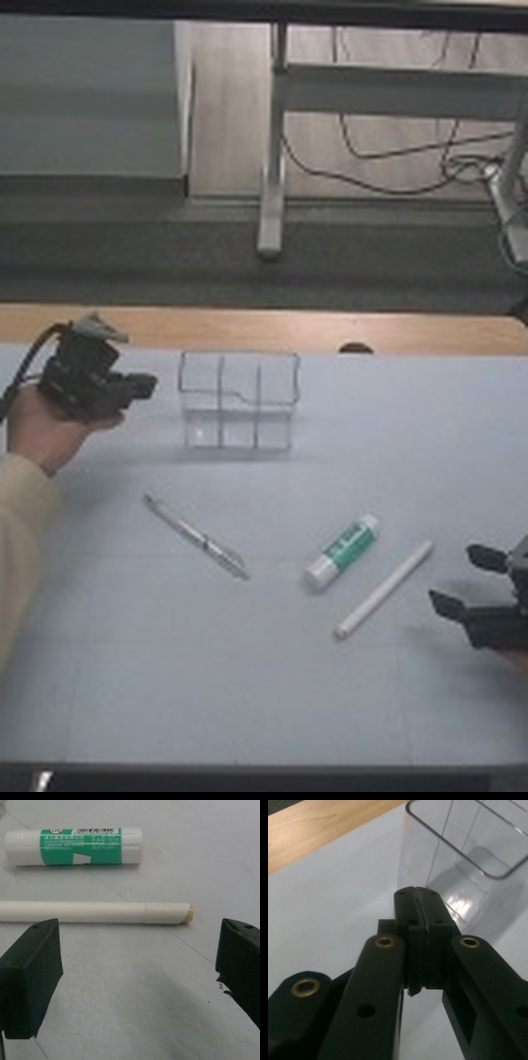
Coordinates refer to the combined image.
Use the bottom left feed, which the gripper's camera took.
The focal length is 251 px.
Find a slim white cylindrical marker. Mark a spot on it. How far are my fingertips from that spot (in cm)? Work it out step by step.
Where the fingertips would meet: at (136, 936), depth ≈ 11.2 cm
Slim white cylindrical marker: at (71, 912), depth ≈ 15.4 cm
Ahead = object depth - fingertip depth = 15.4 - 11.2 = 4.2 cm
Right of the fingertips ≈ -3.7 cm
Down from the fingertips ≈ -1.2 cm
Straight-line distance = √(ahead² + right² + down²) = √(4.2² + (-3.7)² + (-1.2)²) = 5.7 cm
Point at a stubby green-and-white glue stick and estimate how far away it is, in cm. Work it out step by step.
Pixel: (73, 846)
Edge pixels: (5, 847), (140, 845)
Size in pixels = √((140 - 5)² + (847 - 845)²) = 135 px
Real size ≈ 9.6 cm
Depth = focal length × real size / size in pixels = 251 × 9.6 / 135 = 17.8 cm
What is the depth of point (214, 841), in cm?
20.5
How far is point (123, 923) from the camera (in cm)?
15.9
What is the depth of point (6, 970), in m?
0.066
